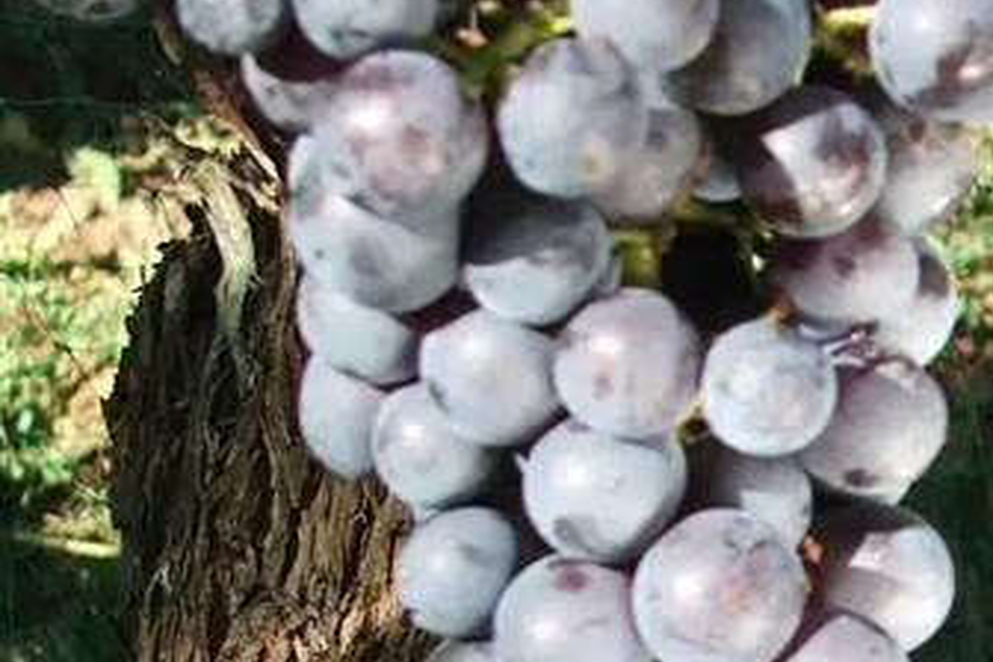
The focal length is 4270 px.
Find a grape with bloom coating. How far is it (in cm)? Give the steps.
Location: (403, 137)
Endpoints: (338, 81), (468, 190)
Size in the image = √((468 - 338)² + (190 - 81)²) = 170 px
Physical size ≈ 1.8 cm
Depth = focal length · physical size / size in the image = 4270 · 1.8 / 170 = 45.2 cm
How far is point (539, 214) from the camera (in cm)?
47.9
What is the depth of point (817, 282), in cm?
49.3
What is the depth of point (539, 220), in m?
0.479
